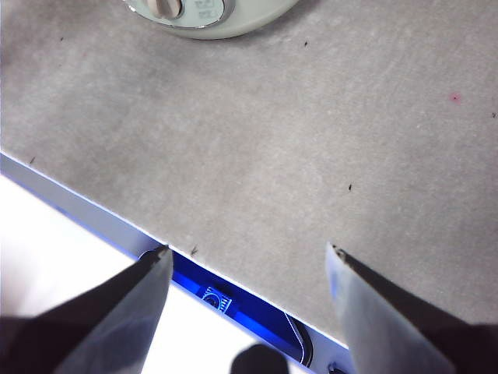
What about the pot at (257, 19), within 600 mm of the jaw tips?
Yes.

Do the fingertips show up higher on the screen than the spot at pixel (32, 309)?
Yes.

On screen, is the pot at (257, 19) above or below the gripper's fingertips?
Above.

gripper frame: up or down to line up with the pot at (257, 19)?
Up.

